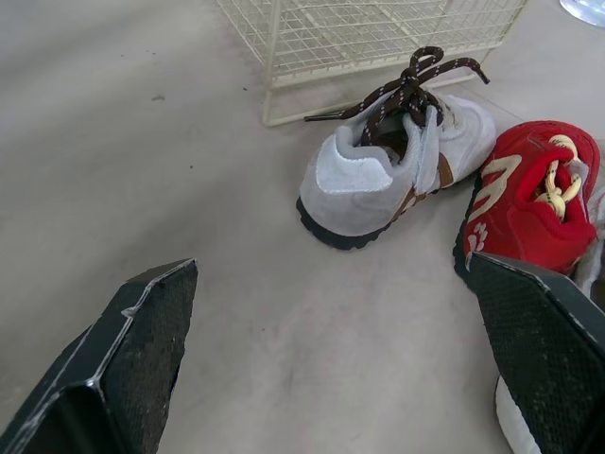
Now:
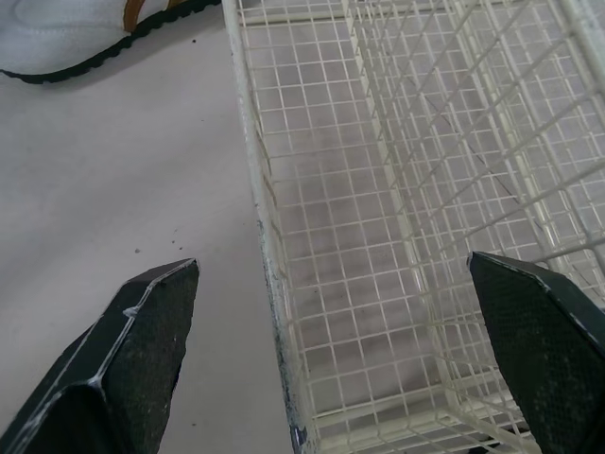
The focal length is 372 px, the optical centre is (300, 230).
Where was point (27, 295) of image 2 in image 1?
[48, 68]
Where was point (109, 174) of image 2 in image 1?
[94, 13]
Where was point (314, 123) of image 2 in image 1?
out of view
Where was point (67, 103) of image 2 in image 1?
out of view
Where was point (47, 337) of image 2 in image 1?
[69, 86]
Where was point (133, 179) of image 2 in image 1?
[114, 15]
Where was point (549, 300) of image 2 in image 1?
on the gripper
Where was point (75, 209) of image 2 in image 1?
[73, 29]
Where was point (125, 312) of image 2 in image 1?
on the gripper
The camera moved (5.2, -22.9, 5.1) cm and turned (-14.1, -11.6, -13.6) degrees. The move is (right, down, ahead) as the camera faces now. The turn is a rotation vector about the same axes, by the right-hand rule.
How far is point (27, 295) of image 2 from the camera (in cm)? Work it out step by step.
Same point in image 1: (48, 68)
Lens distortion: small
With the camera's turn undone = (48, 68) rotated by (14.1, 11.6, 13.6) degrees = (171, -83)
Parallax in y = -83 - 295 = -378 px
Pixels from centre = -83 - 230 = -313 px
Depth = (focal length · move down - pixels from centre · move ahead) / parallax = (372 · (-22.9) - (-313) · 5.1) / (-378) = (-8518.8 - (-1596.3)) / (-378) = -6922.5 / (-378) = 18.3 cm
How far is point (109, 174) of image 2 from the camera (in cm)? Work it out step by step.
Same point in image 1: (94, 13)
Lens distortion: small
With the camera's turn undone = (94, 13) rotated by (14.1, 11.6, 13.6) degrees = (224, -149)
Parallax in y = -149 - 174 = -323 px
Pixels from centre = -149 - 230 = -379 px
Depth = (focal length · move down - pixels from centre · move ahead) / parallax = (372 · (-22.9) - (-379) · 5.1) / (-323) = (-8518.8 - (-1932.9)) / (-323) = -6585.9 / (-323) = 20.4 cm
